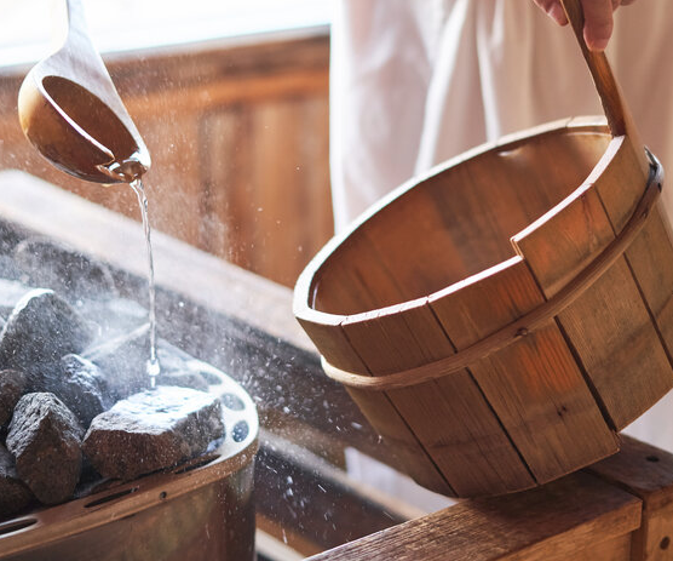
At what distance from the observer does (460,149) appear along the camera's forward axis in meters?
1.31

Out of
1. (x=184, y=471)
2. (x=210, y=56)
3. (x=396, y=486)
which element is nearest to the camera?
(x=184, y=471)

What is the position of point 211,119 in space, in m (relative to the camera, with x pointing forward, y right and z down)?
(1.47, -0.18, -0.23)

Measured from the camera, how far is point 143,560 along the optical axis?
759 mm

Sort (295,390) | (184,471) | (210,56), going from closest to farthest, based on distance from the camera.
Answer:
1. (184,471)
2. (295,390)
3. (210,56)

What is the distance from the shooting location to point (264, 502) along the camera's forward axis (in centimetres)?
86

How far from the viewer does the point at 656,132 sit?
129 centimetres

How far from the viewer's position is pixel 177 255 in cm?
116

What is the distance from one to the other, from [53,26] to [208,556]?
54 cm

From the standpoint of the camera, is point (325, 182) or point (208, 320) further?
point (325, 182)

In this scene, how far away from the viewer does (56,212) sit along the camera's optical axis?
46.0 inches

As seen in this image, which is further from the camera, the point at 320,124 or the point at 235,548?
the point at 320,124

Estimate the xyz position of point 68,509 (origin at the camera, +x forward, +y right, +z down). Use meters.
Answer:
(0.74, -0.19, 0.16)

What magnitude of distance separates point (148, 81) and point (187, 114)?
0.24ft

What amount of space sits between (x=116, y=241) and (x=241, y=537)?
0.43 m

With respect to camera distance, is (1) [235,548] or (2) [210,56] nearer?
(1) [235,548]

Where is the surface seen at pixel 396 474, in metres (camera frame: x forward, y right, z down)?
(1.17, 0.07, 0.22)

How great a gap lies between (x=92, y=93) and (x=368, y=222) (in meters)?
0.28

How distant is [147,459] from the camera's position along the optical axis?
0.77 metres

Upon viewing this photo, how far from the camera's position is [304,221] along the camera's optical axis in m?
2.04

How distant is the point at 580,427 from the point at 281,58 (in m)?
1.61

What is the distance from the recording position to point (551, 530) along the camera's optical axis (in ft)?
2.46

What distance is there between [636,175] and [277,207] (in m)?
1.17
